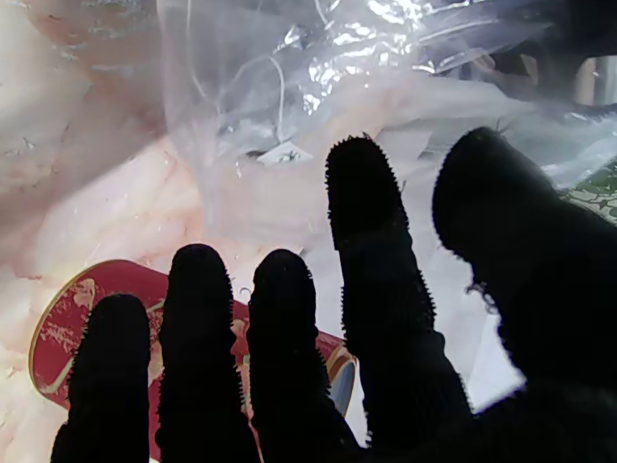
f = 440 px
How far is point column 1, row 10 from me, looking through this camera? 19.7 cm
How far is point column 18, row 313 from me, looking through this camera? 24.8 cm
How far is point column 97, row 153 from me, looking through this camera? 26.9 cm
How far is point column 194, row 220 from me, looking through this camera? 38.4 cm
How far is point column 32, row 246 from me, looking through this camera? 24.4 cm
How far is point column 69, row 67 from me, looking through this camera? 23.6 cm
